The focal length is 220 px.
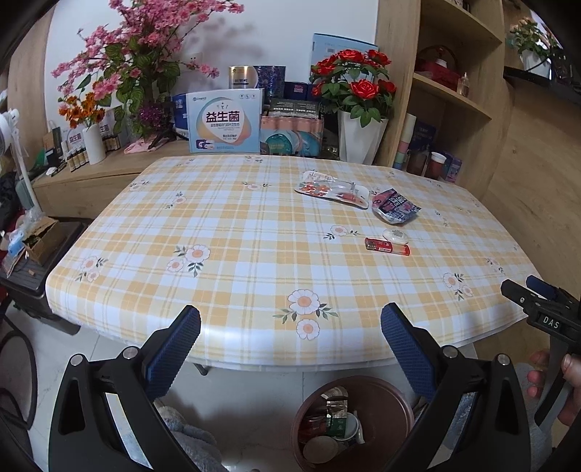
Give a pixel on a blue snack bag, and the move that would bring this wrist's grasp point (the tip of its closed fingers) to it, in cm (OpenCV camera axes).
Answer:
(395, 205), offset (23.2, -11.3, 31.5)

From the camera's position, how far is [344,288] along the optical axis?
0.963ft

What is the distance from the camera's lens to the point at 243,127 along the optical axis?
2.265 feet

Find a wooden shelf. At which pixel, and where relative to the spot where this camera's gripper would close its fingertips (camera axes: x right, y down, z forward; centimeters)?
(450, 94), offset (55.0, -53.3, 35.2)

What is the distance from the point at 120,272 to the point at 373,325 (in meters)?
0.37

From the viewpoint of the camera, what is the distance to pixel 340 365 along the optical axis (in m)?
0.23

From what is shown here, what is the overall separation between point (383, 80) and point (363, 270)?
2.298ft

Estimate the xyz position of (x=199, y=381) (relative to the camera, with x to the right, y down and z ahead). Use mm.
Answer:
(-286, 444, 569)

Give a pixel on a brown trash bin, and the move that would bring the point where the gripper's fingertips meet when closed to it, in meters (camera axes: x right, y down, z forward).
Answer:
(381,392), offset (0.210, 0.307, 0.259)

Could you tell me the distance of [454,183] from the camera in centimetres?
78.7

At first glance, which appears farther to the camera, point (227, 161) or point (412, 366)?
point (227, 161)

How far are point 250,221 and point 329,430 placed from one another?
1.824 ft

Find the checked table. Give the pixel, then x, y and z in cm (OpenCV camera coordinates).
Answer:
[232, 254], at (-8.3, 2.0, 32.4)

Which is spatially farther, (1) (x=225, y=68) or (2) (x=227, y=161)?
(1) (x=225, y=68)

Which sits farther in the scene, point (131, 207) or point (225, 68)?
point (225, 68)

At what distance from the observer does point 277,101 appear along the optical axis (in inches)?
28.46

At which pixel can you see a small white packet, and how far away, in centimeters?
(396,235), 37.2 centimeters

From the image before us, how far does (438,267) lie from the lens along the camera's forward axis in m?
0.34

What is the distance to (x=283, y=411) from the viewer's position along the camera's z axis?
0.53 m

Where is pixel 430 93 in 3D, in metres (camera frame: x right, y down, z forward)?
(0.636, -0.666, 0.688)

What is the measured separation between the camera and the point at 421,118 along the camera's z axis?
828mm

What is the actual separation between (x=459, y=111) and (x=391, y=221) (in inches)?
33.14
